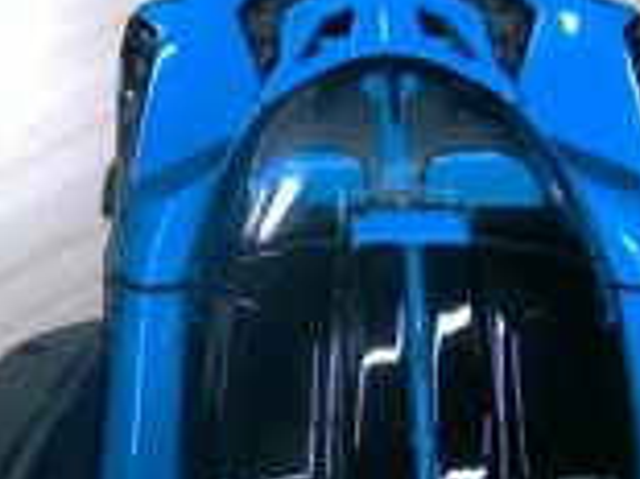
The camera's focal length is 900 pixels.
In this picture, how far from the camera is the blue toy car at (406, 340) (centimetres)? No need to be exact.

8 cm

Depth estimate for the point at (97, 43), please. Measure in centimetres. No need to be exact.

31 cm

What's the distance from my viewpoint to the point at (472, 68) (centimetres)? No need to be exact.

10 cm

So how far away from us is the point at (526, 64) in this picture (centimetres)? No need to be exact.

10 cm

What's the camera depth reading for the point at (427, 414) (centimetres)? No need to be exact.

8 cm

